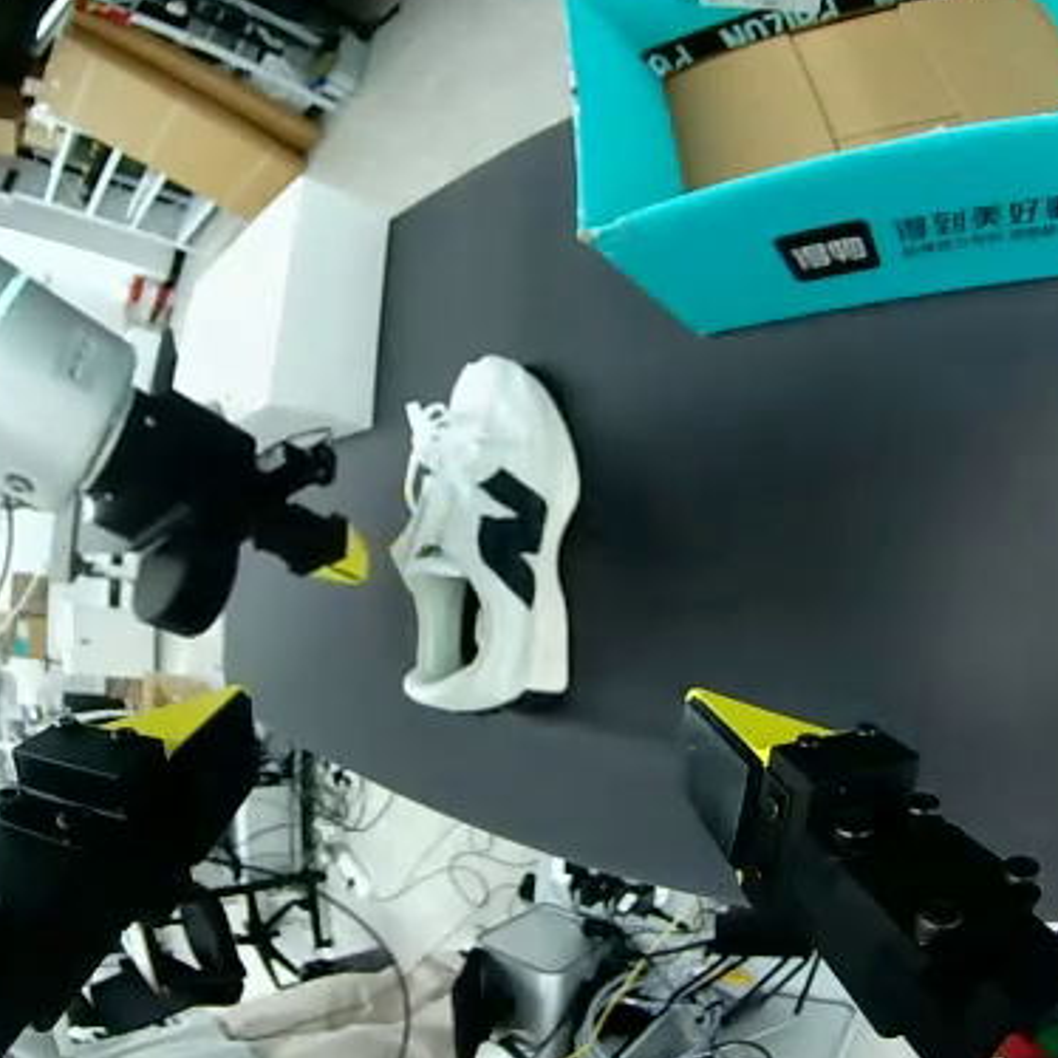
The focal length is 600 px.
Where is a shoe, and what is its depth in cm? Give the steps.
Position in the image: (496, 471)
Edge pixels: (473, 712), (495, 357)
Size in the image = √((495 - 473)² + (712 - 357)²) = 356 px
True size ≈ 28.5 cm
Depth = focal length × true size / size in the image = 600 × 28.5 / 356 = 48.0 cm
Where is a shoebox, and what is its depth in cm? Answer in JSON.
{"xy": [878, 83], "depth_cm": 30.5}
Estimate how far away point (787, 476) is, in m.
0.35
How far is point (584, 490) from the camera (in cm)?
47.3
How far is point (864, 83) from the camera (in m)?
0.31
